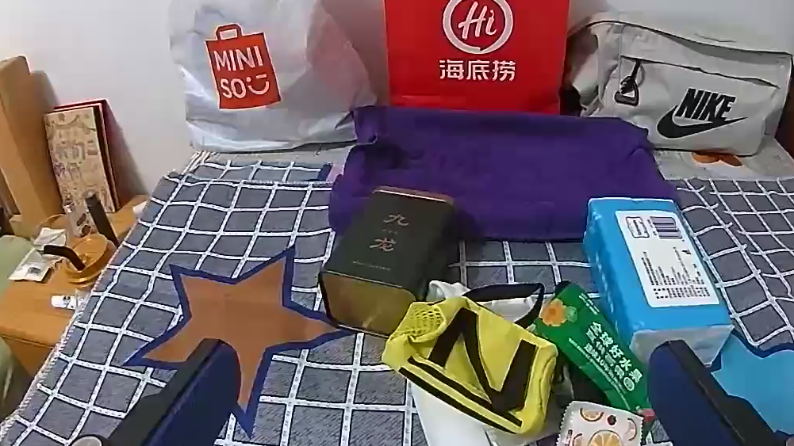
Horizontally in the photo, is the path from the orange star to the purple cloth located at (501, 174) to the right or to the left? Right
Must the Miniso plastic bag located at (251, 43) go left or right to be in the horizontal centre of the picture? Right
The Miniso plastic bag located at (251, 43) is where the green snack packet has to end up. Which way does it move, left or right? Left
